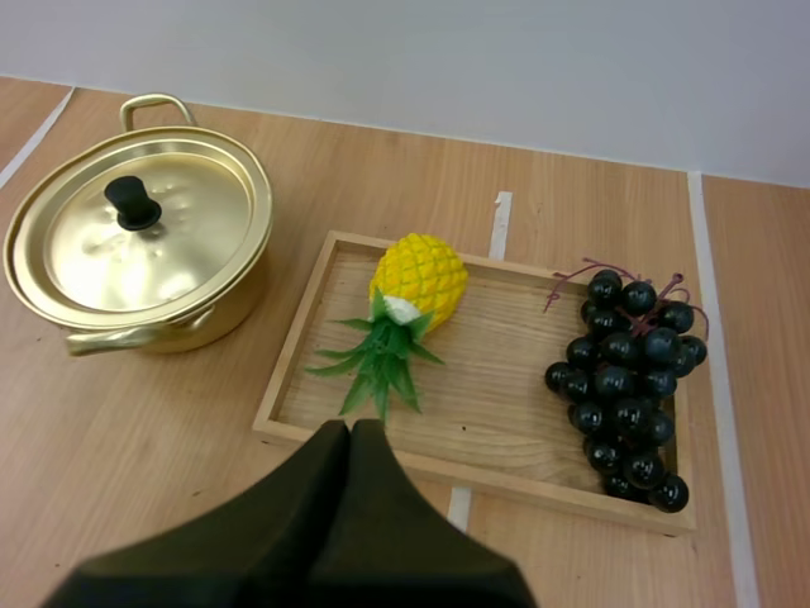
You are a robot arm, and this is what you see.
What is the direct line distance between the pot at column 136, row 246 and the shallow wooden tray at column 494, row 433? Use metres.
0.255 m
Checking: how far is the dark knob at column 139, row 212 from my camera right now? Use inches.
12.0 in
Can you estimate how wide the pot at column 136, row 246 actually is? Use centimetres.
16.4 cm
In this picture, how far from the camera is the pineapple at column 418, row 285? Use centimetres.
30.3 cm
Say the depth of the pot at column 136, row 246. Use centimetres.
30.5 cm
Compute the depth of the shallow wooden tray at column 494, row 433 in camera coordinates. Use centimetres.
31.3 cm
